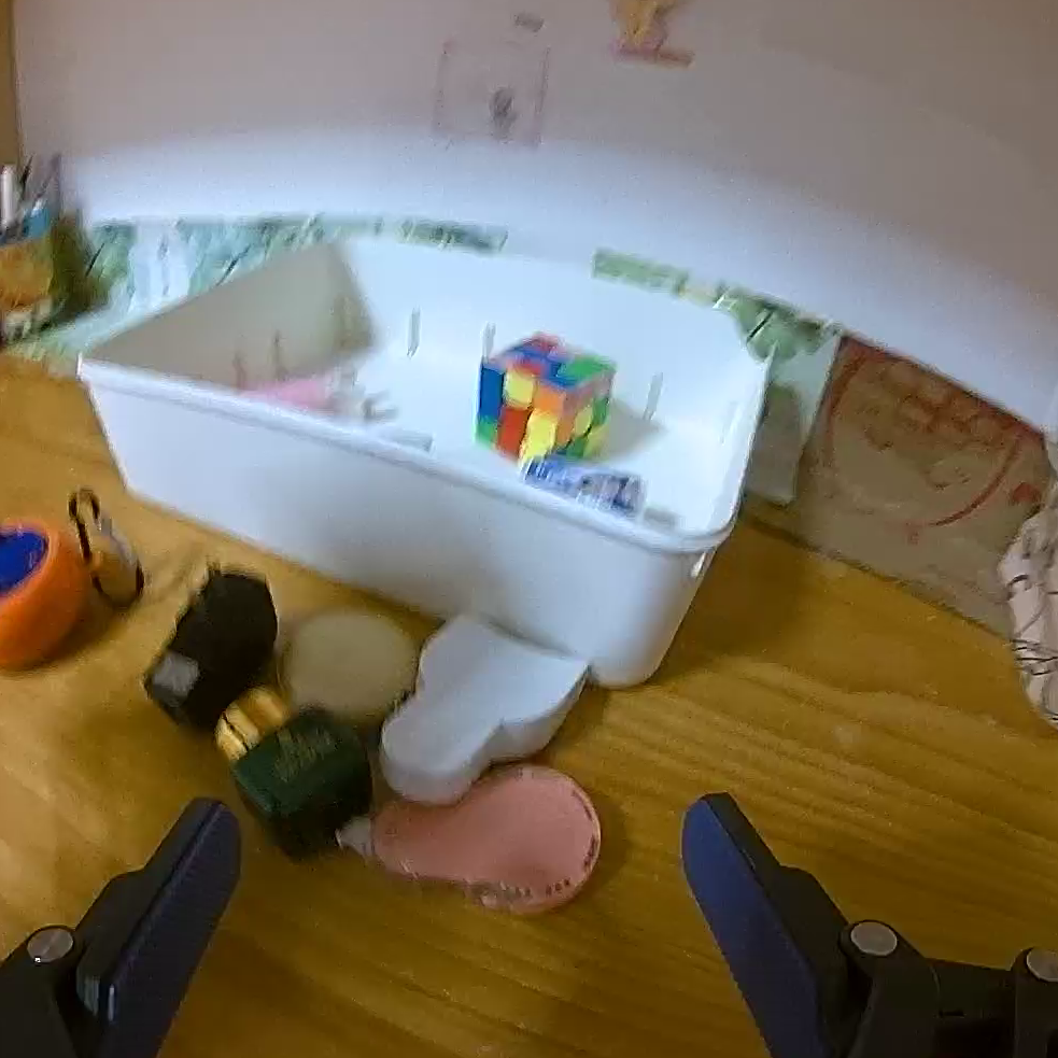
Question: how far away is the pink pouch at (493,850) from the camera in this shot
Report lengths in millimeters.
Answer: The pink pouch at (493,850) sits about 189 millimeters away.

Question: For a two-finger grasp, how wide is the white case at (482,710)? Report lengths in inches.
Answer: 1.8 inches wide.

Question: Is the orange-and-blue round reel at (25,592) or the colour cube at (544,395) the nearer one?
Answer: That's the orange-and-blue round reel.

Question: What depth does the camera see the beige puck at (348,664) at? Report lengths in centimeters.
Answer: That's 24.0 centimeters.

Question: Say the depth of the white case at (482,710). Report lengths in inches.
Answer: I'd say 8.4 inches.

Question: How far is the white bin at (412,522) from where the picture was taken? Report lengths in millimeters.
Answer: The white bin at (412,522) sits about 236 millimeters away.

